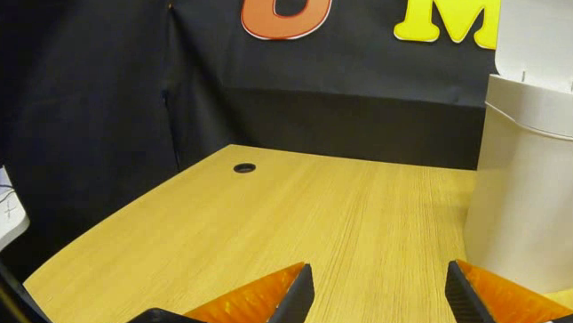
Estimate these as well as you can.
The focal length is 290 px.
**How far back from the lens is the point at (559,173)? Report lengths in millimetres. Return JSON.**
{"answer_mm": 151}

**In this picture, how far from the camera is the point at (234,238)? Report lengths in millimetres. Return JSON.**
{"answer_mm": 401}

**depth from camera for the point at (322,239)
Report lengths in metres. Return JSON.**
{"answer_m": 0.384}

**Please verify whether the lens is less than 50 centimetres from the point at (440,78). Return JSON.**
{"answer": false}

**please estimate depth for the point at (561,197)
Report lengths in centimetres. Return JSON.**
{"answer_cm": 15.5}

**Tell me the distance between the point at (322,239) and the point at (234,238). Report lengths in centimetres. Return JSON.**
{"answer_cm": 12.9}

